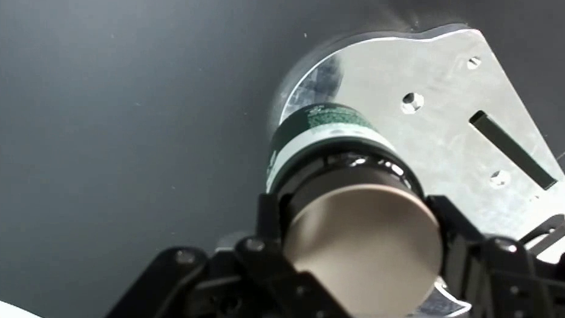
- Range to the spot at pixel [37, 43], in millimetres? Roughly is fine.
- 307 mm
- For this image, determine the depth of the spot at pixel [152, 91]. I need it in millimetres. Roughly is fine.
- 322 mm
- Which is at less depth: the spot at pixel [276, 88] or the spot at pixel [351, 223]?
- The spot at pixel [351, 223]
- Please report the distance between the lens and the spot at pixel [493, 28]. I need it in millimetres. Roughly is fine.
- 309 mm
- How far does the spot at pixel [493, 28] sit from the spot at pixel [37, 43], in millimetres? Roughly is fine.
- 314 mm
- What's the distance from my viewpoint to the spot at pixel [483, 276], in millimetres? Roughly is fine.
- 110 mm
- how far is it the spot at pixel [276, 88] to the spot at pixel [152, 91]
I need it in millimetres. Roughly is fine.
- 90 mm
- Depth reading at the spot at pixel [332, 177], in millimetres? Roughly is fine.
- 151 mm
